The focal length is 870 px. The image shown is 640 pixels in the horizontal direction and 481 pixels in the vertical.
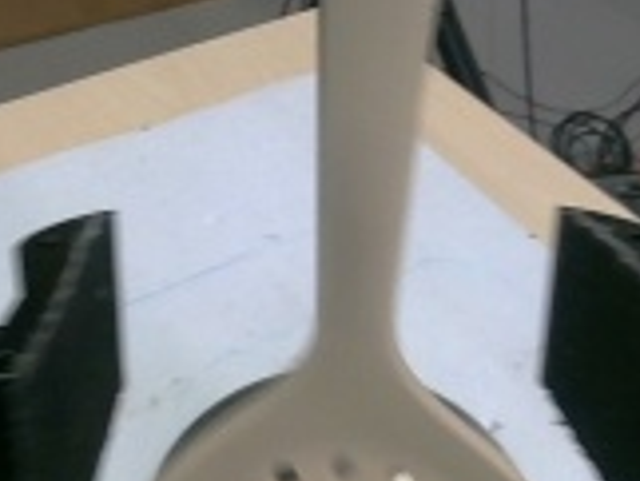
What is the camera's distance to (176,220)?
0.453 meters

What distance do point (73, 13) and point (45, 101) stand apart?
4.534 feet

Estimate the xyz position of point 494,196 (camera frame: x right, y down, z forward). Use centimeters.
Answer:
(9.5, -2.4, 48.7)

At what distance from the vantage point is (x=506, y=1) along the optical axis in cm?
203.7

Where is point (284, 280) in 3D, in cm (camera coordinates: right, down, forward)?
(-1.8, 2.0, 42.4)

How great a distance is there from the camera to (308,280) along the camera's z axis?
16.74 inches

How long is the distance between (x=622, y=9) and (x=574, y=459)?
6.085ft

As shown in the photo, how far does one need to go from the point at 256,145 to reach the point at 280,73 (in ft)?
0.313

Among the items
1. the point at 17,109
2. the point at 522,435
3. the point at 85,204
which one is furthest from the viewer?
the point at 17,109

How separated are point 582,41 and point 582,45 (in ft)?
0.074

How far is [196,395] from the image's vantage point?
371 mm

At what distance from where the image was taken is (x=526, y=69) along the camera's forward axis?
71.05 inches

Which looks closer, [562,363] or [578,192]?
[562,363]

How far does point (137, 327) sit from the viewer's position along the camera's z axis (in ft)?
1.306

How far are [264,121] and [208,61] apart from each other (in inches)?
3.93

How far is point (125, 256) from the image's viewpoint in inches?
17.08

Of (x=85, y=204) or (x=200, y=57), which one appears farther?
(x=200, y=57)

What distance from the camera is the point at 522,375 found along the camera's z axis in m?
0.384

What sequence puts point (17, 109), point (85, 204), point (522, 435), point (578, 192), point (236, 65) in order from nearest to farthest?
point (522, 435)
point (85, 204)
point (578, 192)
point (17, 109)
point (236, 65)

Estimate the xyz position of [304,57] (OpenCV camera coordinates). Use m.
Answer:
(-0.012, -0.125, 0.594)

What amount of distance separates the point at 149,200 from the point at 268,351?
0.412ft

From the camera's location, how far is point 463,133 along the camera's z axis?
53.6 centimetres

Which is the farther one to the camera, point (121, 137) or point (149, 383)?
point (121, 137)
